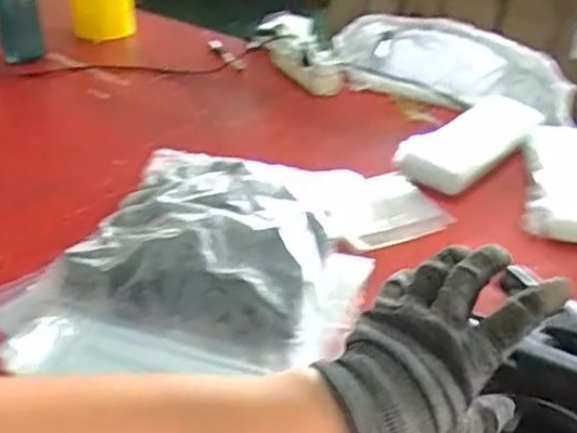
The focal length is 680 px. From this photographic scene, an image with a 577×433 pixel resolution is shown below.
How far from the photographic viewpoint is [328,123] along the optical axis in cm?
116.0

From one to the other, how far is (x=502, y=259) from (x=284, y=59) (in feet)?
3.370

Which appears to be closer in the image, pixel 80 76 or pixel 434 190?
pixel 434 190

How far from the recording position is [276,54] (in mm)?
1364

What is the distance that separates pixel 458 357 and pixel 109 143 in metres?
0.760

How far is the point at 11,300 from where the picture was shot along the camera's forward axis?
70.2cm

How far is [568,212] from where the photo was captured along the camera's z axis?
2.886 ft

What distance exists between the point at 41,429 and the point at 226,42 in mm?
1226

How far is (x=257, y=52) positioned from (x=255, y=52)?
12mm

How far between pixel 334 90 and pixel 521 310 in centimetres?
94.7

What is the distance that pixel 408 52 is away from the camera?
153.1 centimetres

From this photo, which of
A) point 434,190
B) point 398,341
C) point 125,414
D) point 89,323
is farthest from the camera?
point 434,190

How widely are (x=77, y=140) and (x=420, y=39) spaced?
848 millimetres

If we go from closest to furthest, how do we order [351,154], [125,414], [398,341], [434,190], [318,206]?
1. [125,414]
2. [398,341]
3. [318,206]
4. [434,190]
5. [351,154]

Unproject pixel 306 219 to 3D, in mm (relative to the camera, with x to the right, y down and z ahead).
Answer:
(21, 4, 789)

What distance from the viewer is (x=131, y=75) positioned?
1256 mm

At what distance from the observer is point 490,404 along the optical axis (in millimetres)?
372

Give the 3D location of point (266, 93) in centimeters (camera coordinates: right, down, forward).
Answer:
(-4.0, -22.3, 123.3)

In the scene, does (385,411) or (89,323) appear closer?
(385,411)

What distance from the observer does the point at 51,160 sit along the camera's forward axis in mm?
982

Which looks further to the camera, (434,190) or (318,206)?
(434,190)

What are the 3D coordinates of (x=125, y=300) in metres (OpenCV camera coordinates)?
(-0.163, 0.084, 0.682)

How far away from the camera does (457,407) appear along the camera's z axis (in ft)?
1.109
